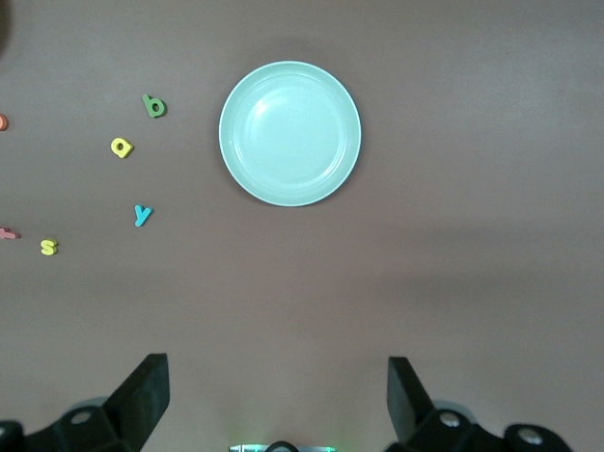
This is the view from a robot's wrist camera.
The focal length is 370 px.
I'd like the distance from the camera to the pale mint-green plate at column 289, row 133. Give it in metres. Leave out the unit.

0.540

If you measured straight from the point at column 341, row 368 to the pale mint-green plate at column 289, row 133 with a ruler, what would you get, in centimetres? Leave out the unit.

39.8

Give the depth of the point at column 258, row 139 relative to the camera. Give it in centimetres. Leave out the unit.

54.2

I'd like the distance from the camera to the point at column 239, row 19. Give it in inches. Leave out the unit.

20.1

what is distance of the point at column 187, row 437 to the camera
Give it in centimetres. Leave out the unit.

67.0

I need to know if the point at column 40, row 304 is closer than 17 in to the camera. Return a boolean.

false

